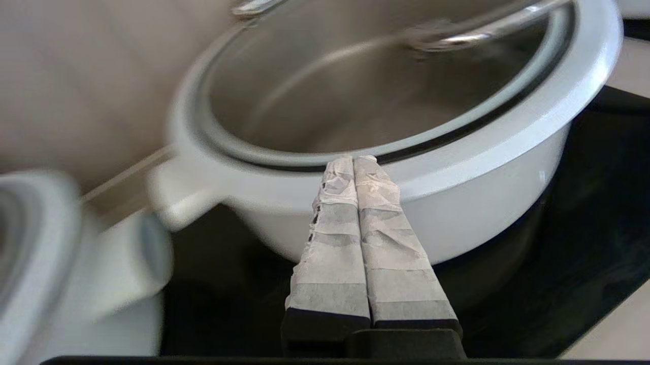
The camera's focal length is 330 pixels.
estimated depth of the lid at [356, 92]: 41.9cm
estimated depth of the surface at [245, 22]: 39.2cm
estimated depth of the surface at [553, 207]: 26.9cm
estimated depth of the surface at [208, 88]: 30.8cm
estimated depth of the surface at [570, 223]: 25.6cm
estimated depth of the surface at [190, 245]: 34.2cm
